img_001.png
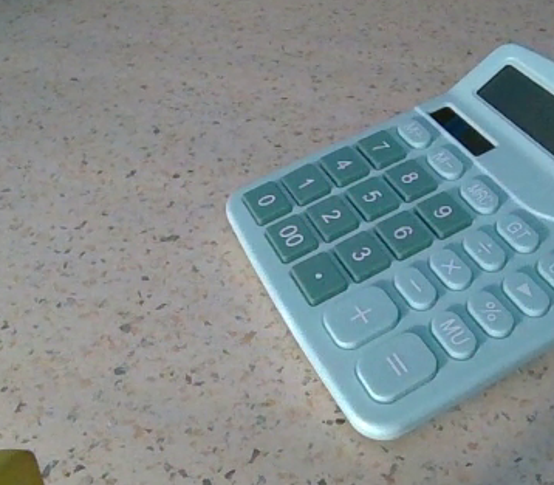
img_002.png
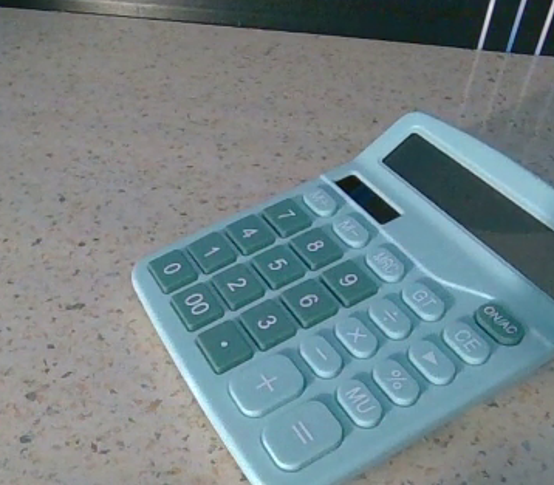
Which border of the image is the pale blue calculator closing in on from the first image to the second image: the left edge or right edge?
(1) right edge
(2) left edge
(2)
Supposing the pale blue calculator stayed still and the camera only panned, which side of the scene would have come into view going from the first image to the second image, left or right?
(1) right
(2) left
(1)
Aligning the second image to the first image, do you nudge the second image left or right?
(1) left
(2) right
(2)
